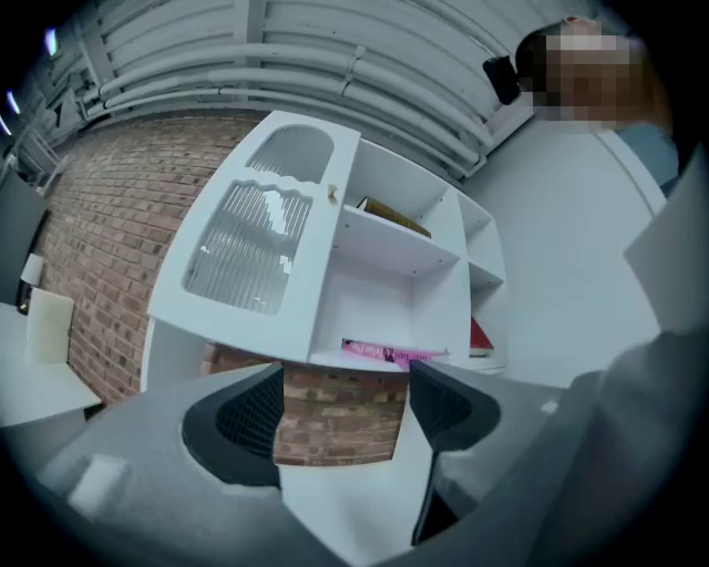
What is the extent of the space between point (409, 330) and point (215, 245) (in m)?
0.650

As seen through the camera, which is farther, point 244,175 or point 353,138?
point 353,138

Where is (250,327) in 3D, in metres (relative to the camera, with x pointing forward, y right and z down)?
(0.235, -0.159, 0.075)

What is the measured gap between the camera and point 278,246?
0.295m

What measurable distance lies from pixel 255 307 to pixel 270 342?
65 millimetres

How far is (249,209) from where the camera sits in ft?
0.965

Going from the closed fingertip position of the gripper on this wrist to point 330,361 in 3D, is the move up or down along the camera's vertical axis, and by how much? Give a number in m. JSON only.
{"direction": "down", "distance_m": 0.093}

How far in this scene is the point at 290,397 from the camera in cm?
48.6

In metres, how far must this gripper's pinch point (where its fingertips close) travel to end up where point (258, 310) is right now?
0.219

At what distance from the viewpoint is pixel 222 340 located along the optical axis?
215mm

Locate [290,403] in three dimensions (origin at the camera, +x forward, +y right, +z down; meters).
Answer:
(0.479, -0.210, 0.426)

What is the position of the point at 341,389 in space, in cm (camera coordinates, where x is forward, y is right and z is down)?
(54.6, -3.8, 40.0)

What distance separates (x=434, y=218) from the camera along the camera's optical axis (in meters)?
0.632

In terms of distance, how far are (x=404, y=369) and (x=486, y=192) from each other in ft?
4.711

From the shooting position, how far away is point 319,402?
51.0 cm

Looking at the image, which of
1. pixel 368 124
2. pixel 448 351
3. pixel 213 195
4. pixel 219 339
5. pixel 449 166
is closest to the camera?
pixel 219 339

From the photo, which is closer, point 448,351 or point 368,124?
point 448,351

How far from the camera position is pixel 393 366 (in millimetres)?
312

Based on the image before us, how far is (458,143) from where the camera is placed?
2.653ft

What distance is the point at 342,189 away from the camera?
1.170 ft

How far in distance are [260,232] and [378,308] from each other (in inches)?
17.87

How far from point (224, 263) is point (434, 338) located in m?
0.588

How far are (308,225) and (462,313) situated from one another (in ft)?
1.502

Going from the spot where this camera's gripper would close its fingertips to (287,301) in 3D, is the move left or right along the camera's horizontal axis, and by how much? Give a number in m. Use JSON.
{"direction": "left", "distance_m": 0.114}

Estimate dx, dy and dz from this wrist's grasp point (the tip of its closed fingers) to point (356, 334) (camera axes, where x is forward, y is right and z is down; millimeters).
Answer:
(438, 5, 134)

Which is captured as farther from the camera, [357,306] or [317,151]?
[357,306]

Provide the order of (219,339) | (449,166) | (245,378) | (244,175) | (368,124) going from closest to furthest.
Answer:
(245,378), (219,339), (244,175), (368,124), (449,166)
